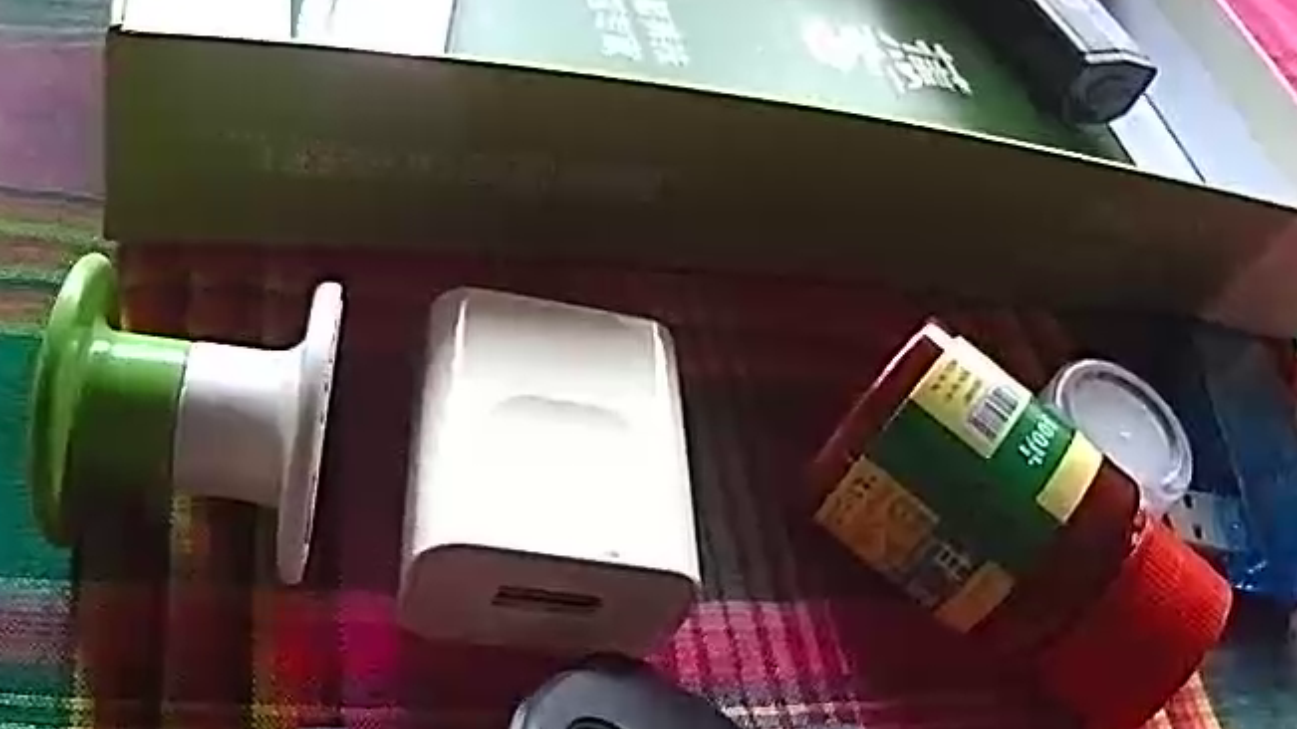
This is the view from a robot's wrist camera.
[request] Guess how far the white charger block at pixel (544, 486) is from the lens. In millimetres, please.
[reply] 136 mm.
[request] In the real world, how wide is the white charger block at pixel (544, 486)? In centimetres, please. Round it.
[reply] 3 cm.
